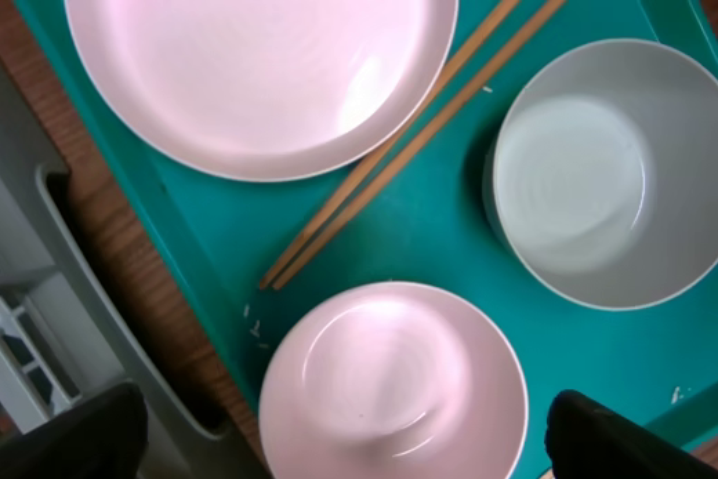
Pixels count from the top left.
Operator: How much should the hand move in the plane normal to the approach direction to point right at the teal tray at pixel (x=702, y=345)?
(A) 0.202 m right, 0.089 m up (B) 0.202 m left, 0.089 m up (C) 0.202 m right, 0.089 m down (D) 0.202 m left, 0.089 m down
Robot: C
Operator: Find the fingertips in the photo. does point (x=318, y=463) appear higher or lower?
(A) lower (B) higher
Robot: A
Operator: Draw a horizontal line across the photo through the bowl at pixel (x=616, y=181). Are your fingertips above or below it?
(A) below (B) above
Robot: A
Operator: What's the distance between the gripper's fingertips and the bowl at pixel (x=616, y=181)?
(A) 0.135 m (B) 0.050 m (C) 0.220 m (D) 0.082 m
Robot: C
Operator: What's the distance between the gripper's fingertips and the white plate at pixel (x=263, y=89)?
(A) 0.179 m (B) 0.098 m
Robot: A
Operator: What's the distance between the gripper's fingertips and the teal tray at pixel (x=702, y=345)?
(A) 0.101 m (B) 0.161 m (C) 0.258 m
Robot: C
